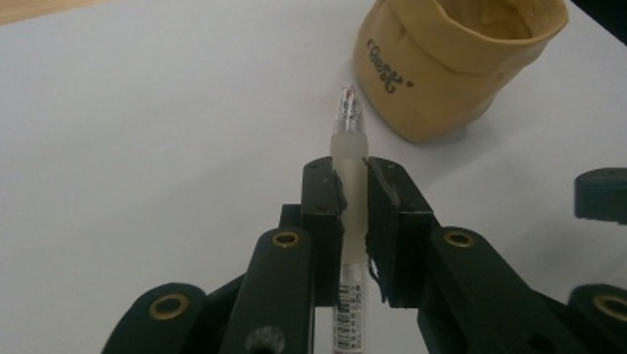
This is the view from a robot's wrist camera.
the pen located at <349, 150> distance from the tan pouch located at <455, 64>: 76 mm
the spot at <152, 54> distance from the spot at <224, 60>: 41 mm
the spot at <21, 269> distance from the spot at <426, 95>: 193 mm
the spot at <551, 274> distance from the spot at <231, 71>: 208 mm
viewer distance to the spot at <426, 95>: 165 mm
